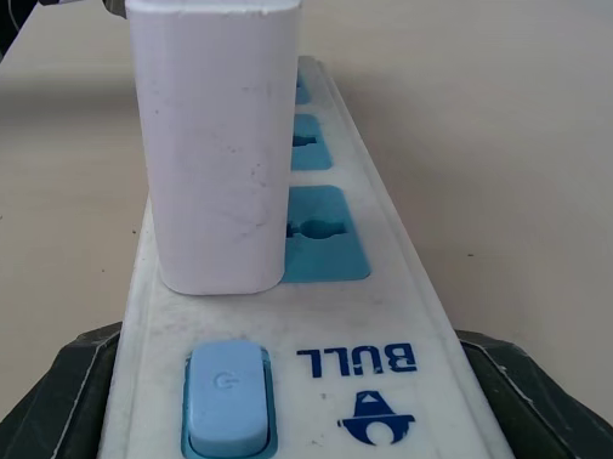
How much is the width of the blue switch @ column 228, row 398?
1 cm
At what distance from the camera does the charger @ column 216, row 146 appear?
7 cm
